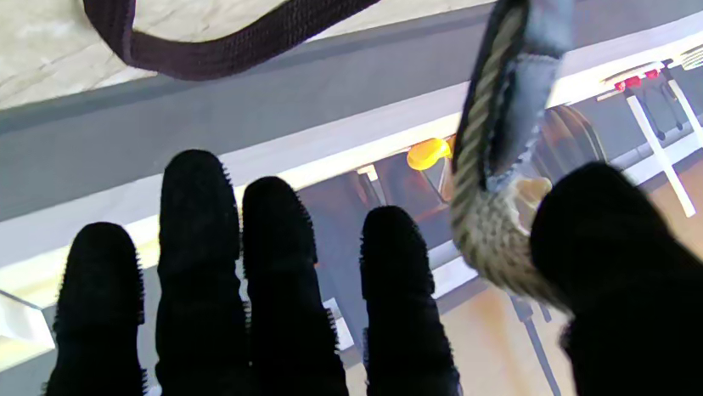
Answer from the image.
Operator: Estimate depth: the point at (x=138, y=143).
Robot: 37.3 centimeters.
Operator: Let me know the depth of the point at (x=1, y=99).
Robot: Roughly 31.0 centimeters from the viewpoint.
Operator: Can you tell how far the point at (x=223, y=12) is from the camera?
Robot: I'd estimate 31.9 centimeters.
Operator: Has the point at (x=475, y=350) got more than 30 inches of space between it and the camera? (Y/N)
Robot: N.
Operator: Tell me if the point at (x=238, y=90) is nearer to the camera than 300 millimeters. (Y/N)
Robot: N.
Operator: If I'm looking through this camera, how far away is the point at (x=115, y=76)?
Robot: Its depth is about 35.3 centimeters.
